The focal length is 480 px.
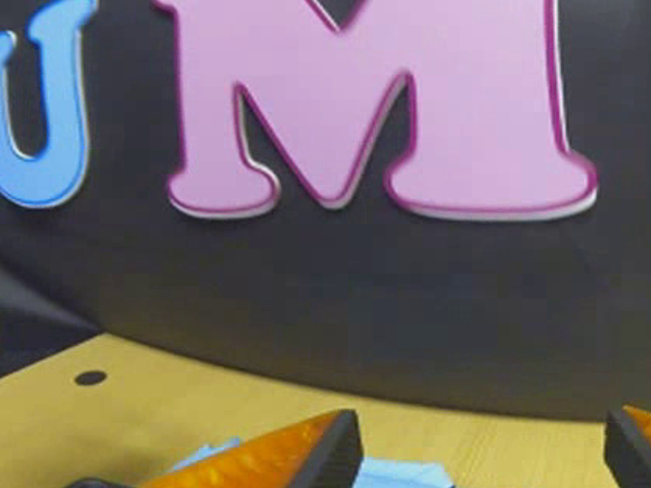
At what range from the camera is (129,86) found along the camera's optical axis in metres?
0.40

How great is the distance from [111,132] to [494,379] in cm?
48.4

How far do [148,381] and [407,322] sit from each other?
43.8 centimetres

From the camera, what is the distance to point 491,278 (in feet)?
1.15

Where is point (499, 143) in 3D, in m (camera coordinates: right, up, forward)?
(0.113, 0.077, 0.294)

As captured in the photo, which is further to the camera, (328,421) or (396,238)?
(396,238)

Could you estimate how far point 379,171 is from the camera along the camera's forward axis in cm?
34.1

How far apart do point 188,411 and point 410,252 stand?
40.1 cm

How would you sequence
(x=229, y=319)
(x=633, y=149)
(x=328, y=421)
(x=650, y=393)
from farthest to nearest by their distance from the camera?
(x=229, y=319)
(x=650, y=393)
(x=633, y=149)
(x=328, y=421)

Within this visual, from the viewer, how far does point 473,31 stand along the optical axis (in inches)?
10.38

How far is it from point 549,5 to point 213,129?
278 millimetres

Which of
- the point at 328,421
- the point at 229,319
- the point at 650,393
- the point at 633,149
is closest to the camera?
the point at 328,421

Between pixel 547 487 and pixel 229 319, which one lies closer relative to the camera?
pixel 547 487

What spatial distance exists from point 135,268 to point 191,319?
9.9 cm

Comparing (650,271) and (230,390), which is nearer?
(650,271)

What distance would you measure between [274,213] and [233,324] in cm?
18.2

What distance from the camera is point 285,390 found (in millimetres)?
591

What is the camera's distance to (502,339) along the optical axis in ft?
1.25

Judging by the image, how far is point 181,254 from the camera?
0.48m

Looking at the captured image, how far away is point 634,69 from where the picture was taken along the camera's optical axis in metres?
0.23

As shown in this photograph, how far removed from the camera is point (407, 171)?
1.082 ft

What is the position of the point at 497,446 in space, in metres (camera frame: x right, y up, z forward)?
(0.169, -0.249, 0.436)

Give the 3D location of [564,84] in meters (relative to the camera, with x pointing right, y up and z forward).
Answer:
(0.144, 0.117, 0.253)
